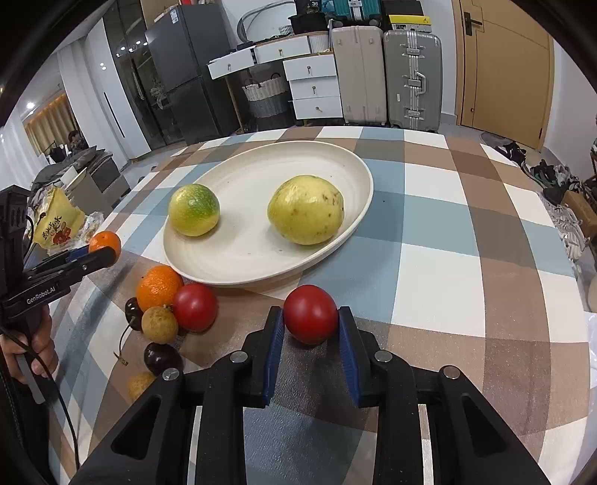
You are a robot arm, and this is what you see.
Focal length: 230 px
Operator: Would the yellow guava make it through a 10 cm-wide passage? Return a boolean.
Robot: true
Operator: Which is nearer to the camera, would you say: the tan longan or the green-yellow fruit?
Robot: the tan longan
Operator: Looking at this photo, is the red tomato or the white plate farther from where the picture was taken?
Robot: the white plate
